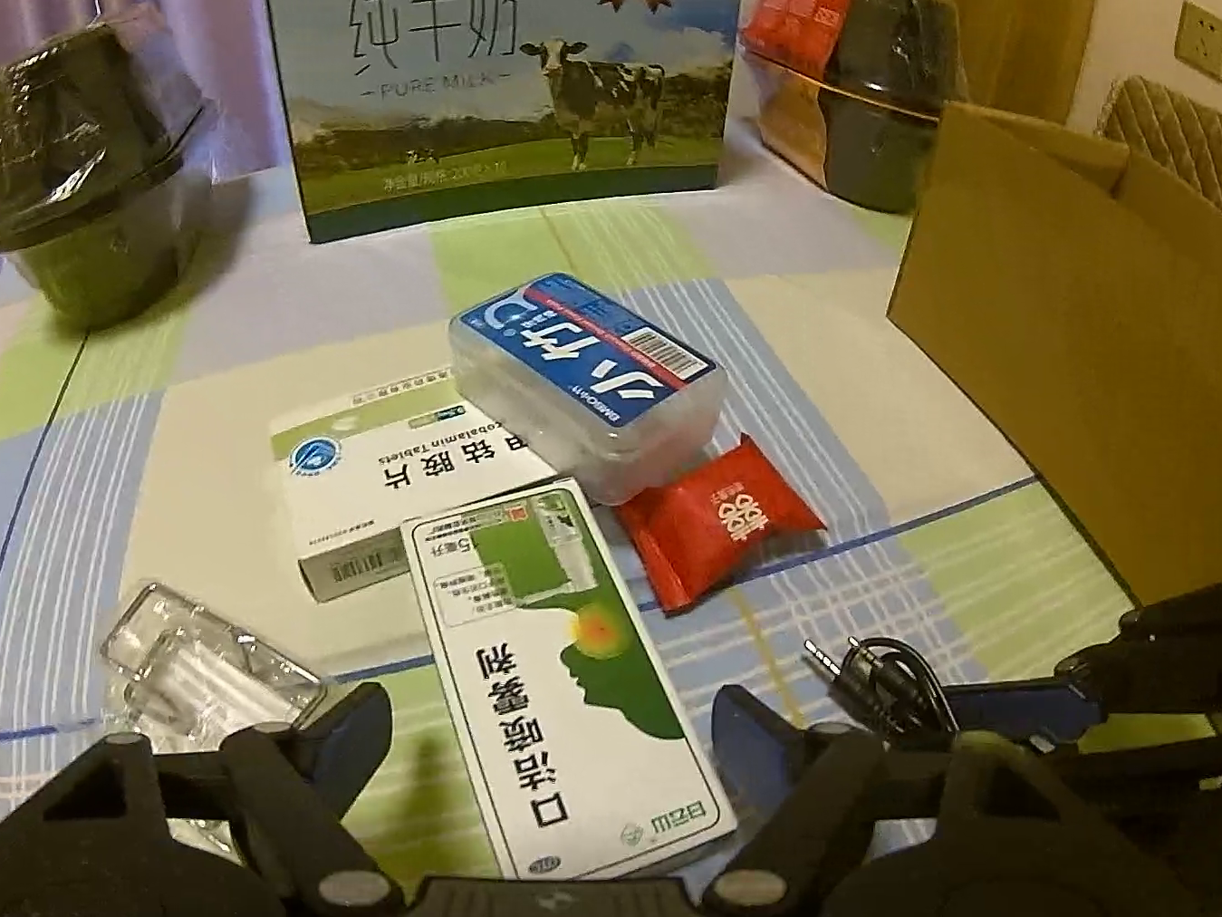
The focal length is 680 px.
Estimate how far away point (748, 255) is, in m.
0.36
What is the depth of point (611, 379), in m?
0.20
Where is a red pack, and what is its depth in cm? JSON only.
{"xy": [694, 529], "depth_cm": 21.4}
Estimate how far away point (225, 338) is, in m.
0.31
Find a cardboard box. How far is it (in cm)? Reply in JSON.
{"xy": [1082, 292], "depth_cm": 19.8}
